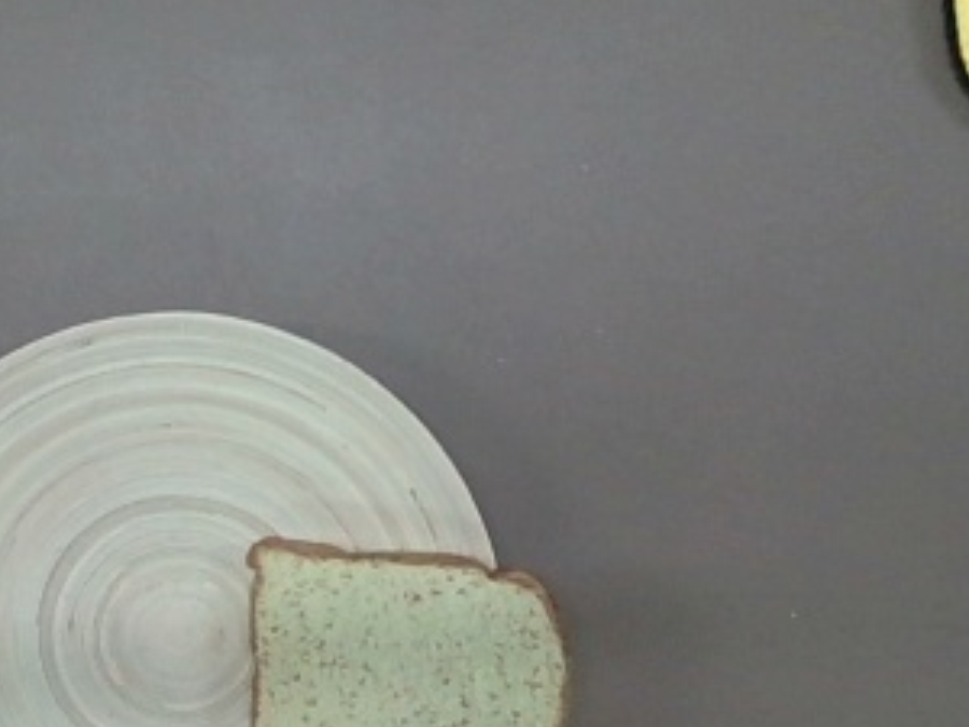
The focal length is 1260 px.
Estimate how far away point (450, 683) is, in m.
0.546
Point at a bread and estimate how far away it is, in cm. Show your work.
Position in the image: (411, 670)
Opposite edges: (255, 663), (567, 687)
Size in the image = √((567 - 255)² + (687 - 663)²) = 313 px
Actual size ≈ 13.9 cm
Depth = focal length · actual size / size in the image = 1260 · 13.9 / 313 = 56.0 cm
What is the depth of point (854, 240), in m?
0.578
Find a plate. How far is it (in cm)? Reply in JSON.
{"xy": [46, 579], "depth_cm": 58.0}
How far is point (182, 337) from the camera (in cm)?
54.7
